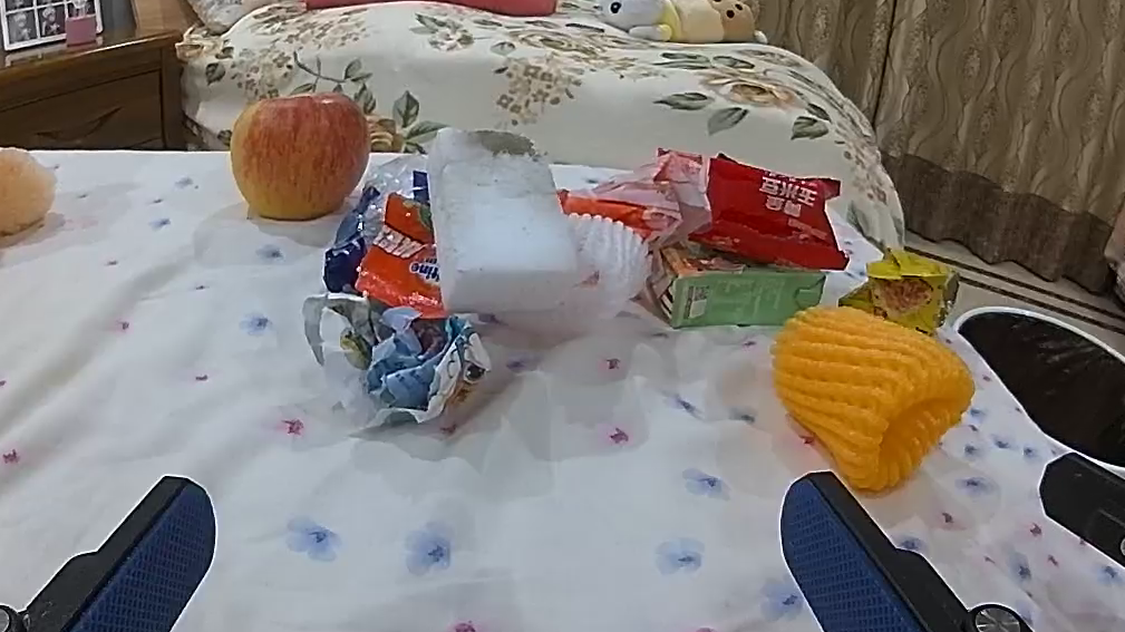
**The apple is how far from the camera?**
Looks like 39.3 centimetres.

**Which one is closer to the lens, the bed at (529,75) or the white foam block, in this image?**
Closer: the white foam block

**Depth check: which is nearer the camera, the black liner or the flowered cloth?**
The flowered cloth, by the look of it.

**Estimate how far from the lens the nightstand is.**
Roughly 112.8 centimetres from the viewpoint.

**Camera-wise, the red snack bag or the crumpled blue wrapper, which is closer?**
The crumpled blue wrapper sits closer.

**Is the breadth of the apple smaller than 4 centimetres?**
No.

